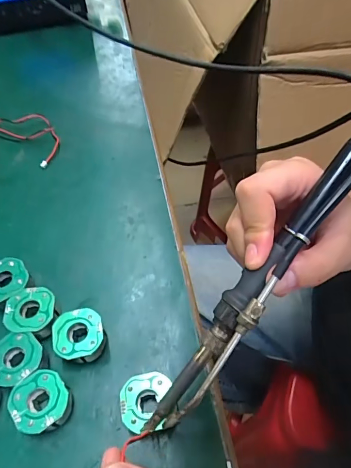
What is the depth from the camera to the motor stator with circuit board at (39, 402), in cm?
22.0
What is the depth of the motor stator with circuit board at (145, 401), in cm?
21.9
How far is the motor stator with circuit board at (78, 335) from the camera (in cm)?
24.1
